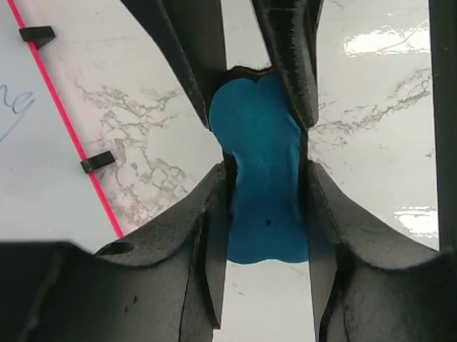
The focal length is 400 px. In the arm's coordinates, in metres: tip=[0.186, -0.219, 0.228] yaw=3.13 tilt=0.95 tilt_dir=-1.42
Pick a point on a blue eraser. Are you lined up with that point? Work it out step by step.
Blue eraser: pixel (261, 141)
Going straight down, the gripper lands at: (267, 171)
Gap right in the image ≈ 0.004 m
Gap up in the image ≈ 0.011 m
Image right, in the arm's axes = (cos(yaw), sin(yaw)) = (cos(3.13), sin(3.13)) = (-1.000, 0.012)
Image up, in the arm's axes = (-sin(yaw), cos(yaw)) = (-0.012, -1.000)
Move = gap right × image right + gap up × image up = 0.004 × (-1.000, 0.012) + 0.011 × (-0.012, -1.000) = (-0.004, -0.011) m
Goal = tip + move = (0.186, -0.219) + (-0.004, -0.011) = (0.182, -0.230) m
Distance to move = √((-0.004)² + (-0.011)²) = 0.012 m
Lined up (within 0.02 m)? 0.012 < 0.02, so yes
